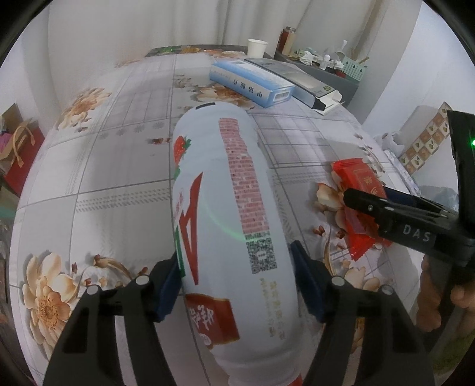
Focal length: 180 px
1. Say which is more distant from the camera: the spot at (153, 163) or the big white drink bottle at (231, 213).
the spot at (153, 163)
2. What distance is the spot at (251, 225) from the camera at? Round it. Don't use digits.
eight centimetres
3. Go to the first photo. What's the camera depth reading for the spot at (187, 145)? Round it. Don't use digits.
ten centimetres
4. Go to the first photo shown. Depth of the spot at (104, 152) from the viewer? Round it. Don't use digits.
fifteen centimetres
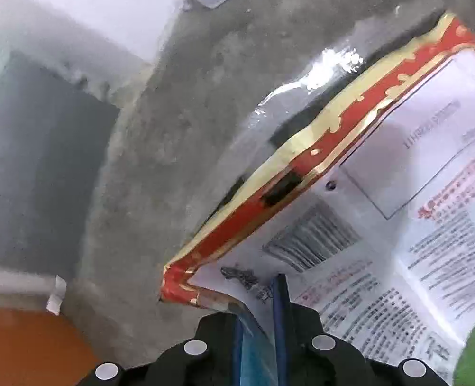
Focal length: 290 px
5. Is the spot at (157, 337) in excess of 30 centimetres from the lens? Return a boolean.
true
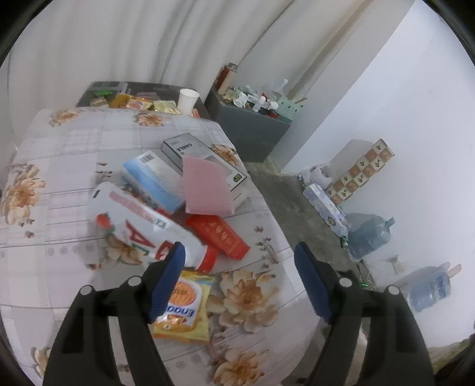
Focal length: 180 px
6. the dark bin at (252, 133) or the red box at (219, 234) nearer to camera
the red box
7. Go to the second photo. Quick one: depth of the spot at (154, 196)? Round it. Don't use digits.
sixty-three centimetres
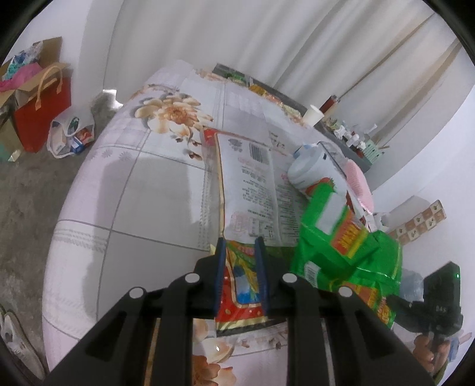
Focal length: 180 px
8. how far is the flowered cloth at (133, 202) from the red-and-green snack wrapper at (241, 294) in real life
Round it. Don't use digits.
twelve centimetres
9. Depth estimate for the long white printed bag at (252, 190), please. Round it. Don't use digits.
twenty centimetres
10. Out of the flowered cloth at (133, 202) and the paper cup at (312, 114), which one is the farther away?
the paper cup
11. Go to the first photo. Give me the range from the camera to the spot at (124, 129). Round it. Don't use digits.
eighteen centimetres
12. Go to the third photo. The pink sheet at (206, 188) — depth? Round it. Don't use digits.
twenty-nine centimetres
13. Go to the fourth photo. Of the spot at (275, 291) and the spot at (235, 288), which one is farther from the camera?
the spot at (235, 288)
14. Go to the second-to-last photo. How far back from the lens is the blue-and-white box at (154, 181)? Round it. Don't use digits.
twenty-eight centimetres
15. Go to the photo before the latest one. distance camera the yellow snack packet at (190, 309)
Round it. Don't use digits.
twenty centimetres
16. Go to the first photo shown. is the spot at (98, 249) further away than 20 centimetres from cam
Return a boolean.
false
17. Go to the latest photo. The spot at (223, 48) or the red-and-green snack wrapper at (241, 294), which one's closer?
the red-and-green snack wrapper at (241, 294)
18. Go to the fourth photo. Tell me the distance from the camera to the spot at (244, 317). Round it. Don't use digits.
twelve centimetres
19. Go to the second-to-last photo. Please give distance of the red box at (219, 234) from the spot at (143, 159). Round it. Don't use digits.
nineteen centimetres
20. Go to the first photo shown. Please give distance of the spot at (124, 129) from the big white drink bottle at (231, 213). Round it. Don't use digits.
eighteen centimetres
